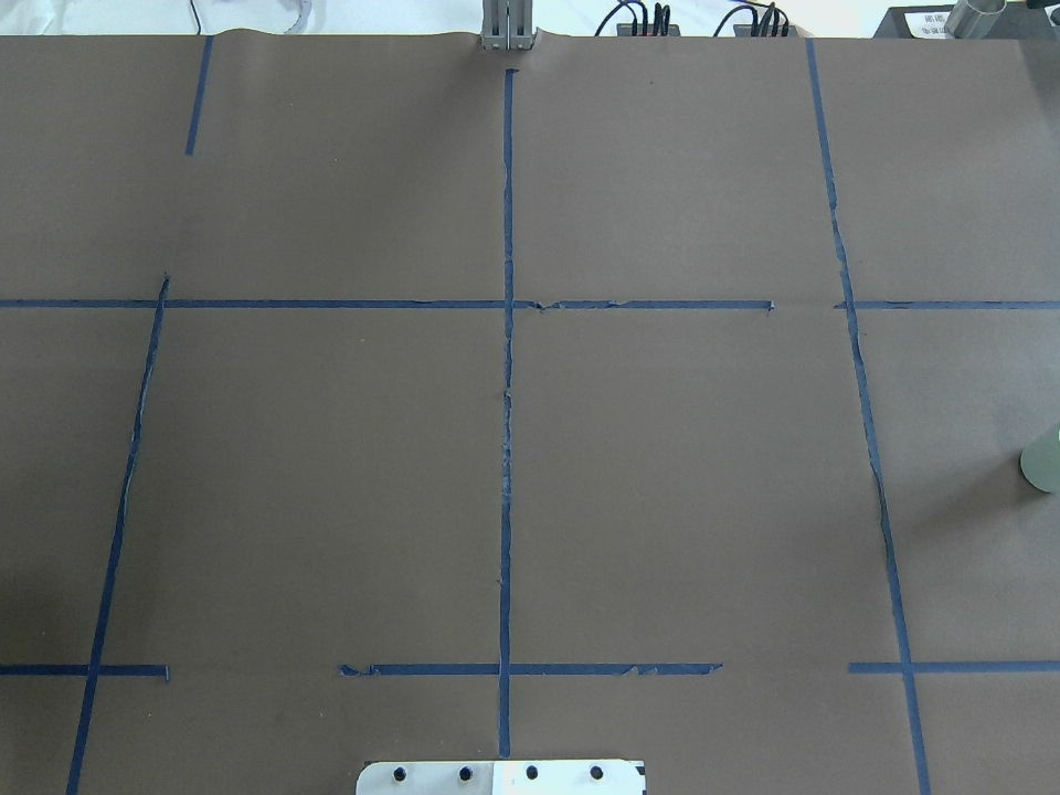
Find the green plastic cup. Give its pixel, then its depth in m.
(1043, 466), 0.790 m
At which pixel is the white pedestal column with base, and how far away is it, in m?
(443, 776), 0.710 m
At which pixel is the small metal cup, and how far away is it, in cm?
(964, 21), 107.7 cm
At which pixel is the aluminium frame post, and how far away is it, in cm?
(506, 24), 98.9 cm
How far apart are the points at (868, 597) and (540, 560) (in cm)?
33.6
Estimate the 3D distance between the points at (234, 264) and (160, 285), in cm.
8.6
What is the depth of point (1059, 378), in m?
0.867
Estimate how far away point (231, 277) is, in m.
0.904
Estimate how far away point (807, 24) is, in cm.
116.8
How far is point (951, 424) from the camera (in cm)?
85.1
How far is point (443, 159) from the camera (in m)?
0.972
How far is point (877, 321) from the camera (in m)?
0.894
